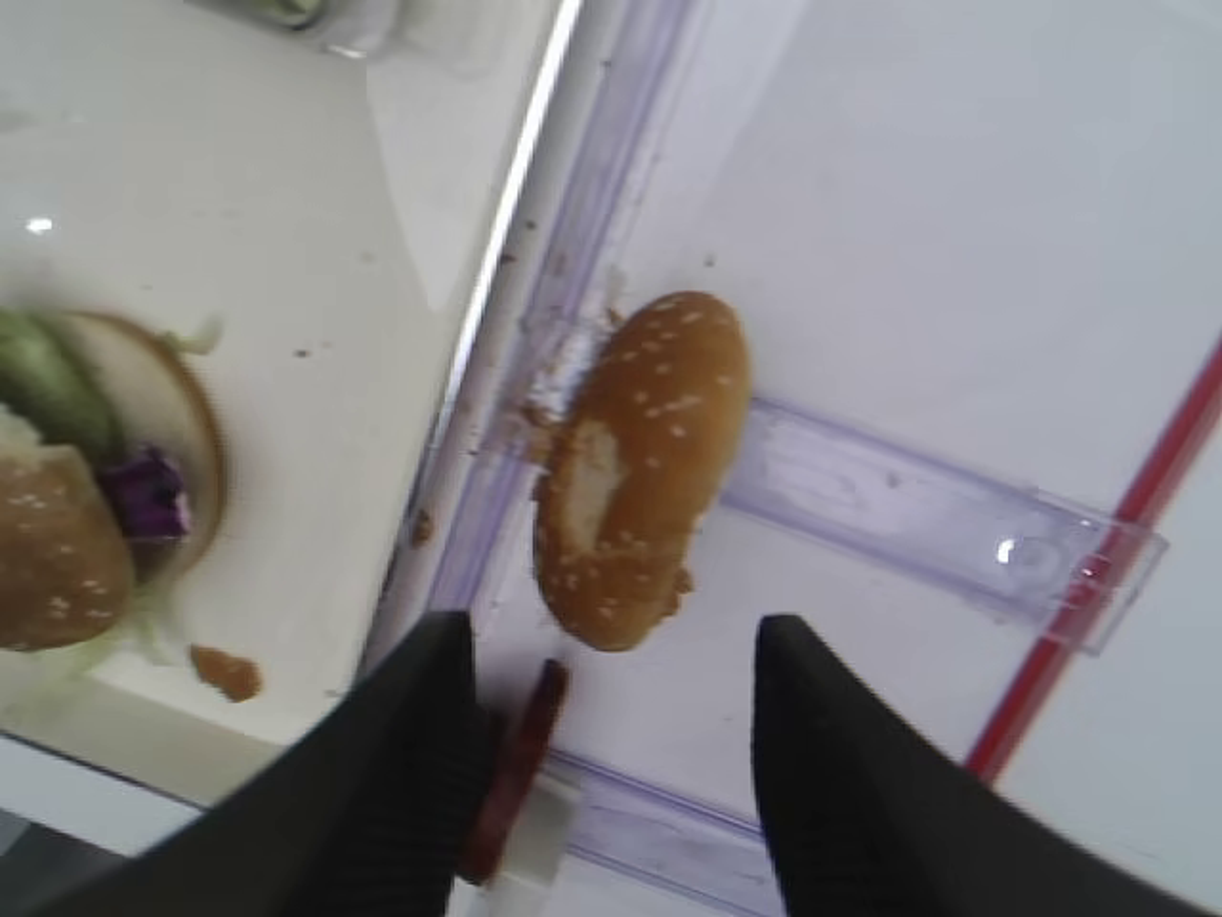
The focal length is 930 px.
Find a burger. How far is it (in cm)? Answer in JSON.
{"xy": [111, 457], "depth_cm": 26.3}
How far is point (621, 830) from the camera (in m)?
0.30
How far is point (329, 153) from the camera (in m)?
0.25
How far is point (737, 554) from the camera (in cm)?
27.1
